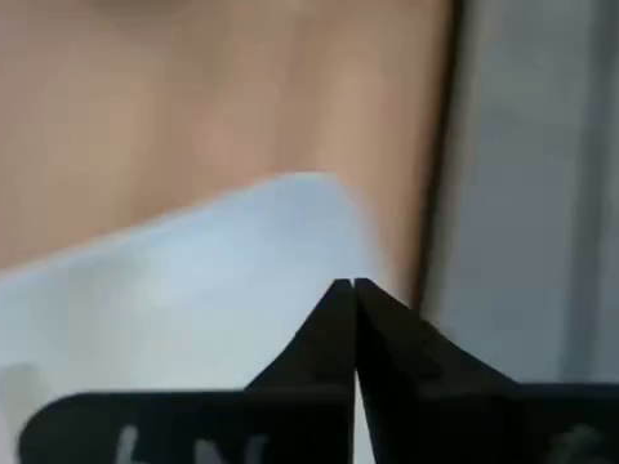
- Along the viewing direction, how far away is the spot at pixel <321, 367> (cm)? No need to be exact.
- The distance from the camera to the spot at pixel <321, 367> is 6 cm.
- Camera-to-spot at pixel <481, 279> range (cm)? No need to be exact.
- The depth of the spot at pixel <481, 279> is 40 cm.
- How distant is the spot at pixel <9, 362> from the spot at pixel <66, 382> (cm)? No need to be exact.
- The spot at pixel <9, 362> lies at a distance from the spot at pixel <66, 382> of about 4 cm.
